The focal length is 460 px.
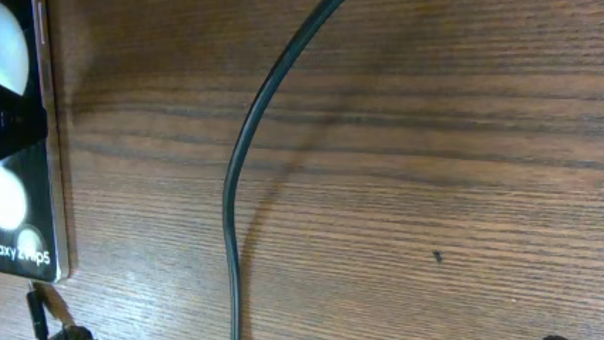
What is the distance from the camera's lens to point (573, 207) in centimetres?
13.9

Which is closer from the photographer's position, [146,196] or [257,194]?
[257,194]

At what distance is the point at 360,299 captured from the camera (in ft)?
0.568

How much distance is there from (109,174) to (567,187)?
0.195 metres

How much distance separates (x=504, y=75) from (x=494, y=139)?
0.80 inches

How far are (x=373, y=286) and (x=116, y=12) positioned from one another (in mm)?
165

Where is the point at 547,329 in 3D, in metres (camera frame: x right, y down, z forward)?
(0.081, 0.052, 0.145)

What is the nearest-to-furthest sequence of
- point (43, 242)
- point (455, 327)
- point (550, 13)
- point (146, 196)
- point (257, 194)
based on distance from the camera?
1. point (550, 13)
2. point (455, 327)
3. point (257, 194)
4. point (146, 196)
5. point (43, 242)

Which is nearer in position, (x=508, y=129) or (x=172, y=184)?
(x=508, y=129)

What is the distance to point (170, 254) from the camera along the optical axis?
213 mm

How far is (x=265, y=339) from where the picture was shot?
0.194 meters

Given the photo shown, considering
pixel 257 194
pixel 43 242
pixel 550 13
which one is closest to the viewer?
pixel 550 13

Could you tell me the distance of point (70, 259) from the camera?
24.4cm

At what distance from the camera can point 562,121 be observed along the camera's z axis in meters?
0.138

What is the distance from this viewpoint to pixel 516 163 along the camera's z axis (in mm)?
145

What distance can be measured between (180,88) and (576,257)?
164 mm

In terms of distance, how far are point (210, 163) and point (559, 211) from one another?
0.133m

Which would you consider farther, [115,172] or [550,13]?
[115,172]

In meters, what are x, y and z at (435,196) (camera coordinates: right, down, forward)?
(0.046, 0.009, 0.157)

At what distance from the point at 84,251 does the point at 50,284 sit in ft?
0.117

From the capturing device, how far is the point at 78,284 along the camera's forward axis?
24.3 cm

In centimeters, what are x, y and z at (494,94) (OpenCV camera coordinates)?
(6.2, -2.4, 14.6)

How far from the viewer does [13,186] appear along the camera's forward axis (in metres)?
0.247
